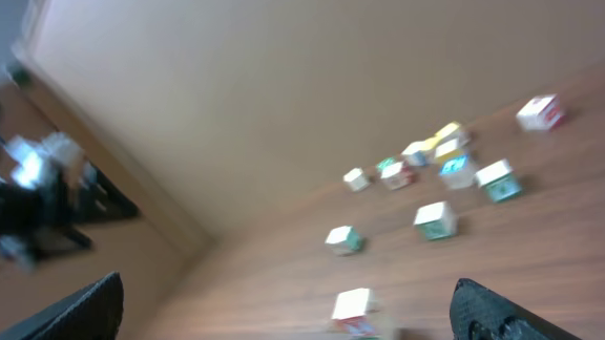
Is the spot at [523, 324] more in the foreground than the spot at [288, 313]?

yes

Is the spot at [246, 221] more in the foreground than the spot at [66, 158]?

no

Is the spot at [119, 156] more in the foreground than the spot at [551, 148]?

no

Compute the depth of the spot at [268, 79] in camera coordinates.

about 700 millimeters

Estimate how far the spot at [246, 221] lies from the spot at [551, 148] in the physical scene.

about 762 millimeters

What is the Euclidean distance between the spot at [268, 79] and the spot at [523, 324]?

about 677 millimeters

